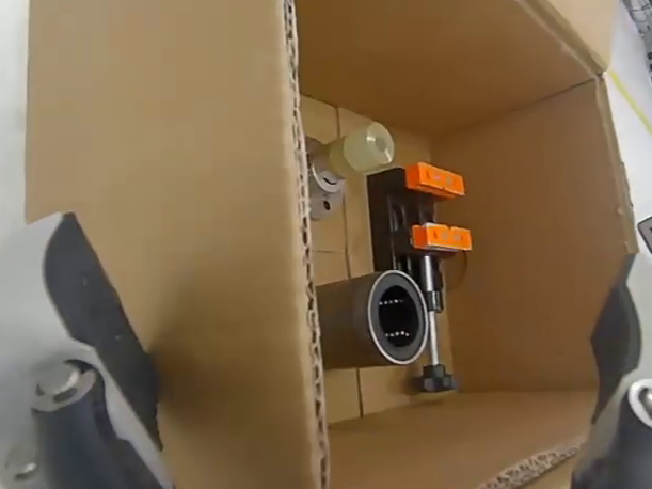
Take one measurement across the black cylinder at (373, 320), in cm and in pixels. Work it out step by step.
True size ~ 4.8 cm
Edges: (369, 275), (377, 365)
Size in the image = sqrt((377 - 369)**2 + (365 - 275)**2) = 90 px
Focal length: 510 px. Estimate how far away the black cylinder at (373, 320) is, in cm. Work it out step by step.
Depth = focal length * true size / size in the image = 510 * 4.8 / 90 = 27.2 cm
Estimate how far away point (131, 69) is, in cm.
16.7
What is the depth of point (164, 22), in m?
0.159
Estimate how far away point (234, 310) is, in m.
0.137
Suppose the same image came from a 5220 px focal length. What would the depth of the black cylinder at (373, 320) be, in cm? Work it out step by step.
Depth = focal length * true size / size in the image = 5220 * 4.8 / 90 = 278.4 cm
